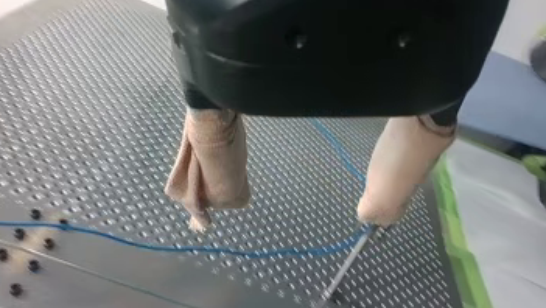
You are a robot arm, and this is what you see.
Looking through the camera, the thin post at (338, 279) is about 548 mm away.
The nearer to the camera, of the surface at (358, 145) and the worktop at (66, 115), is the worktop at (66, 115).
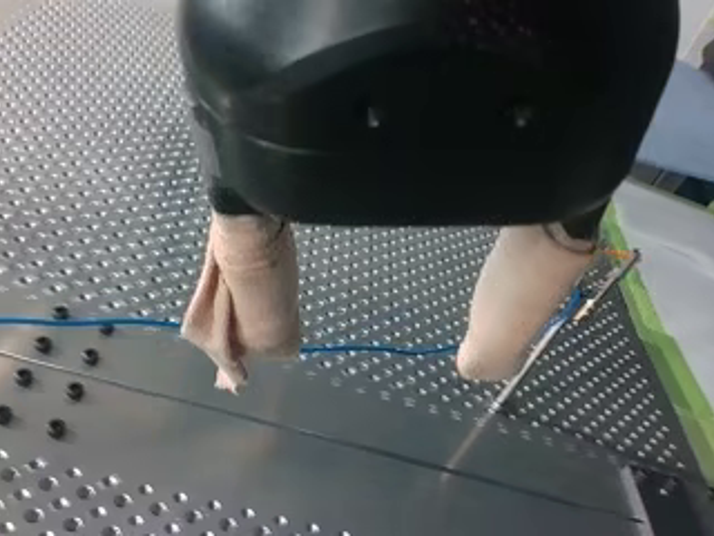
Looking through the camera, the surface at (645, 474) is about 542 mm away.
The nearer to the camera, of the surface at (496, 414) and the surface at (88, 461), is the surface at (88, 461).
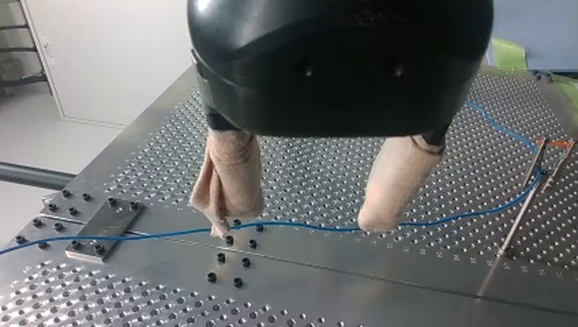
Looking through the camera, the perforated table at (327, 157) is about 671 mm away.
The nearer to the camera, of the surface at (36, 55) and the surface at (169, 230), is the surface at (169, 230).
